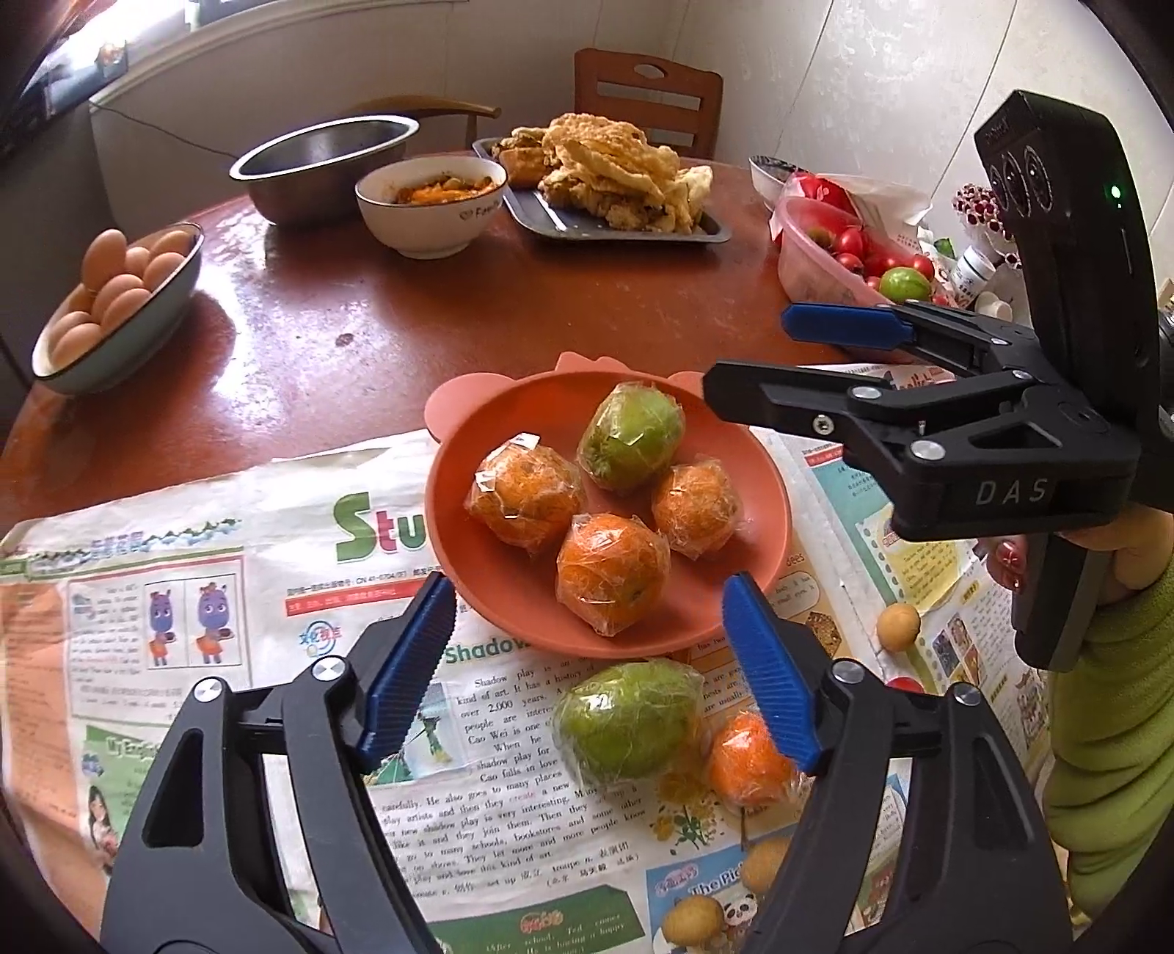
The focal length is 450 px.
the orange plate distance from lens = 7.5 inches
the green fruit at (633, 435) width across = 1.5 inches
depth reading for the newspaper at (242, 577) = 6.0 inches
